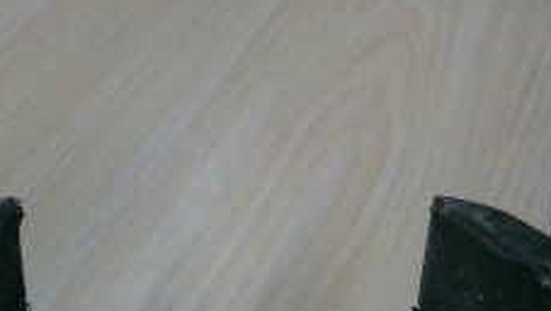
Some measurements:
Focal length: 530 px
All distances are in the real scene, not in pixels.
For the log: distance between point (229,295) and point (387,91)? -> 0.096 m
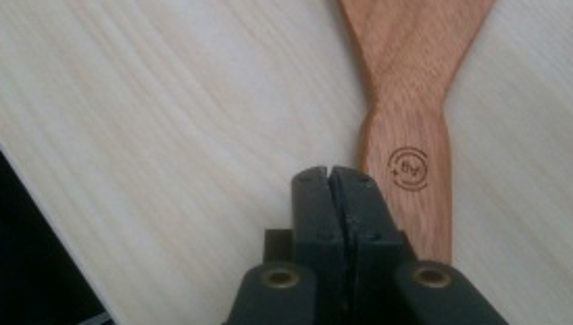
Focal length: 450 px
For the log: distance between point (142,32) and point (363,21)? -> 0.067 m
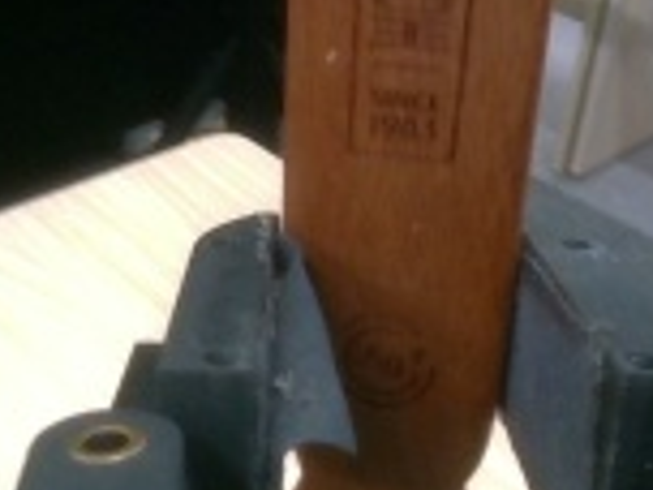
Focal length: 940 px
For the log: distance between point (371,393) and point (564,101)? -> 2.055 m
